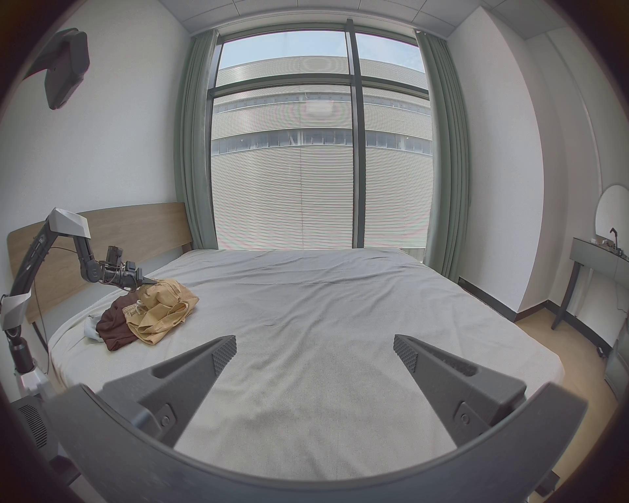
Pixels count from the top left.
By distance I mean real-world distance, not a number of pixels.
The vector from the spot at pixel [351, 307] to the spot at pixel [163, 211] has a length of 156.0 cm.
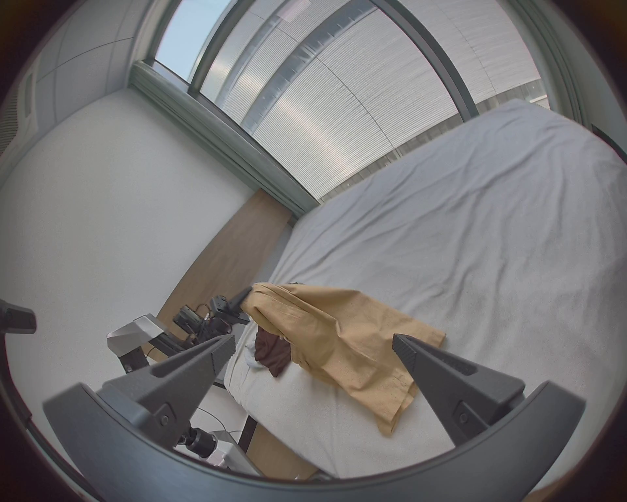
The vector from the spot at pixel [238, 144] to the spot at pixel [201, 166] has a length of 37.8 cm.
